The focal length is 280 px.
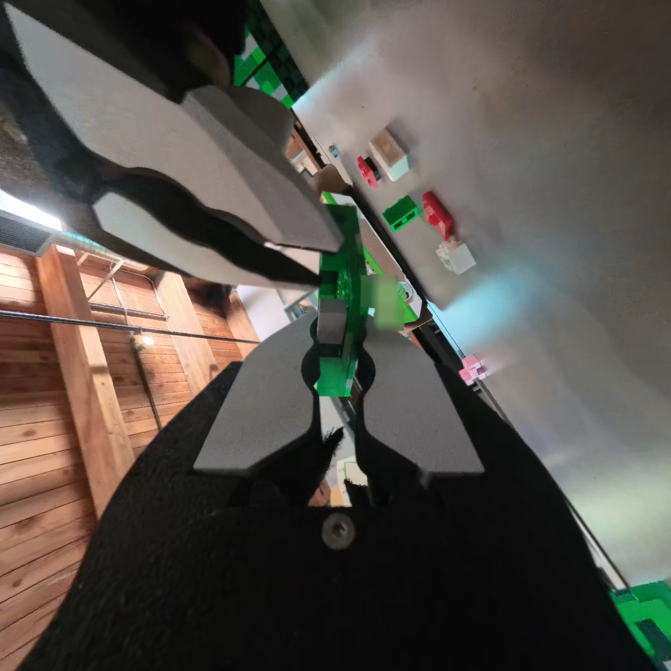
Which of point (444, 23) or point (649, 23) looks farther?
point (444, 23)

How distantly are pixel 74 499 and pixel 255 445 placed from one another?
2970 millimetres

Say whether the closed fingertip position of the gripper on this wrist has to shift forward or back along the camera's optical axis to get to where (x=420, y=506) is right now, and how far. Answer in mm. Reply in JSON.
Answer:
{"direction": "back", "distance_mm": 88}

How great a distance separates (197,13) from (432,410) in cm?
12.9

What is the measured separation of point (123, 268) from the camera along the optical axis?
3.667 m

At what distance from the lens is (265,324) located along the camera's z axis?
4.812 metres

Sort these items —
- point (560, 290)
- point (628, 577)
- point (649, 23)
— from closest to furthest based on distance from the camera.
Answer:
point (649, 23), point (560, 290), point (628, 577)

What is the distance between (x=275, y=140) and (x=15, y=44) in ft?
0.207

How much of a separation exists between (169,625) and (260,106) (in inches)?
5.31

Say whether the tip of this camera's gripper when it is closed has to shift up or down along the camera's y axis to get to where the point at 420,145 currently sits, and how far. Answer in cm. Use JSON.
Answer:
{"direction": "up", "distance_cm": 5.2}

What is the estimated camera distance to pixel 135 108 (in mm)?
72

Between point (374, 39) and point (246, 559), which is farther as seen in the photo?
point (374, 39)

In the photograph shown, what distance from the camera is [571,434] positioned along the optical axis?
138 mm

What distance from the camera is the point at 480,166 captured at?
0.218 ft

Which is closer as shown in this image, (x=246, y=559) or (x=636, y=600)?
(x=246, y=559)

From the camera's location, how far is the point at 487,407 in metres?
0.079

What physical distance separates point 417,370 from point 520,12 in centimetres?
7.7

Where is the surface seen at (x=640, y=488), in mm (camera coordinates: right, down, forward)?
(106, 53, 98)

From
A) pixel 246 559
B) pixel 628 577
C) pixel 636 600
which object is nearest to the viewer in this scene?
pixel 246 559

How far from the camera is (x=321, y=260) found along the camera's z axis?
0.108 metres

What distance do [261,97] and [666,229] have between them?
119mm

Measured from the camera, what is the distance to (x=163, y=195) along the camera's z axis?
0.106 metres

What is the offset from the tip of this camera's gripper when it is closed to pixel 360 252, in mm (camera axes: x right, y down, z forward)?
(9, -22, -38)

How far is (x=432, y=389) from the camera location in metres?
0.084

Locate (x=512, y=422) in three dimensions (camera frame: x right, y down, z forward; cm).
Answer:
(24.2, 11.8, 38.4)

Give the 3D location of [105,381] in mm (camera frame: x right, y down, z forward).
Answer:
(-1895, 379, 2321)

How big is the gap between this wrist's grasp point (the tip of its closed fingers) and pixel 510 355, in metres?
0.101
